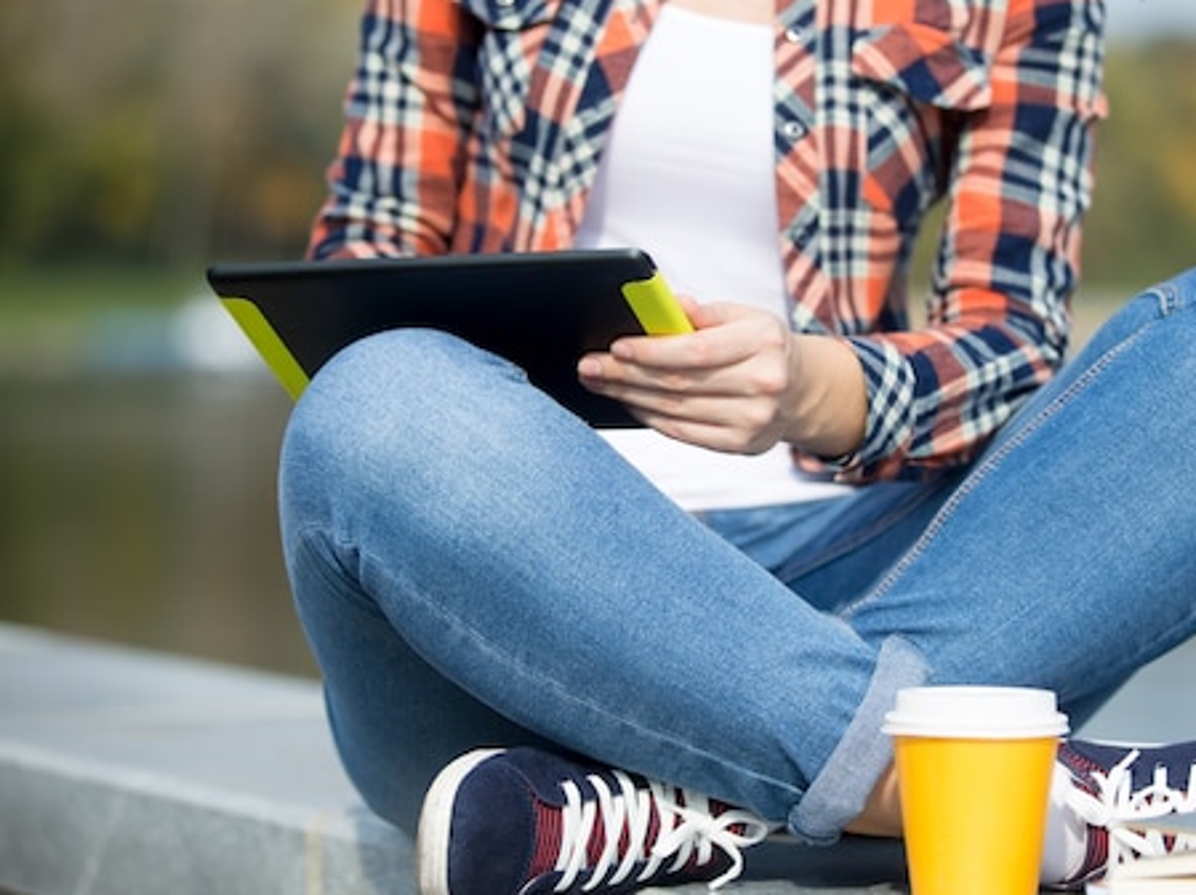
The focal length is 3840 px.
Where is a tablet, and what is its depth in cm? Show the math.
Position in the image: (459, 307)
Edge pixels: (214, 291), (688, 323)
Size in the image = √((688 - 214)² + (323 - 291)²) = 475 px
Actual size ≈ 23.3 cm
Depth = focal length · actual size / size in the image = 3840 · 23.3 / 475 = 188.4 cm
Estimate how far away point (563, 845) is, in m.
1.861
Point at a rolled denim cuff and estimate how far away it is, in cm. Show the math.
Position in the image: (859, 749)
Edge pixels: (811, 843), (912, 645)
Size in the image = √((912 - 811)² + (843 - 645)²) = 222 px
Actual size ≈ 10.8 cm
Depth = focal length · actual size / size in the image = 3840 · 10.8 / 222 = 186.8 cm
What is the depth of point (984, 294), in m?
2.176
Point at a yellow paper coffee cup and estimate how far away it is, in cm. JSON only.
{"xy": [973, 800], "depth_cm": 177.5}
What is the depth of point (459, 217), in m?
2.270
